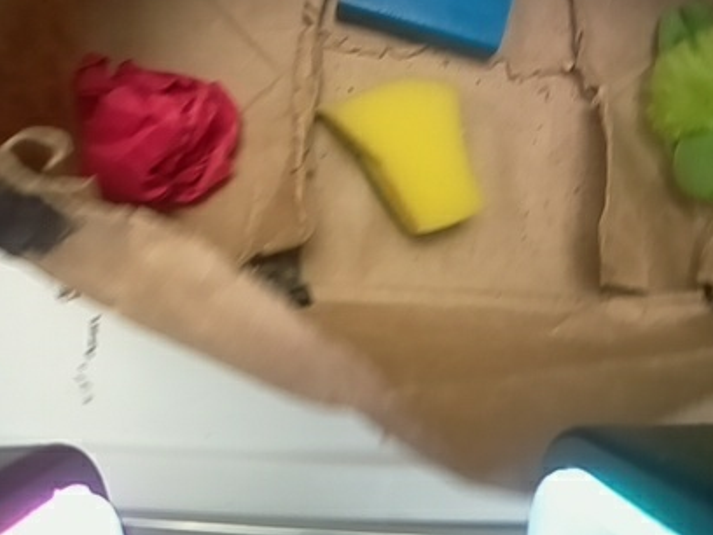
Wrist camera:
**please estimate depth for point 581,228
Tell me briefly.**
It's 23.9 centimetres away.

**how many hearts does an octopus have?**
an octopus has three hearts.

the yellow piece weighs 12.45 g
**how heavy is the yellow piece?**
the yellow piece weighs 12.45 g.

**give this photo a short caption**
colorful odds and ends on torn cardboard

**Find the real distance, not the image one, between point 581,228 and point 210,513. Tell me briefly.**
About 18.9 centimetres.

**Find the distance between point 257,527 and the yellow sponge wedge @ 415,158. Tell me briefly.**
15.7 centimetres

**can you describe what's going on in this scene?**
a few colorful items sit on worn, torn brown cardboard, including a crumpled red wad, a yellow wedge-like piece, part of a blue block and something leafy and green. below the cardboard is a white surface with some dark marks. two gripper fingertips with bright glare show at the bottom corners.

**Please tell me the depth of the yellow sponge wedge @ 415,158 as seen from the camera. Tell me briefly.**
About 20.8 centimetres.

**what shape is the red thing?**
a crumpled, roundish wad

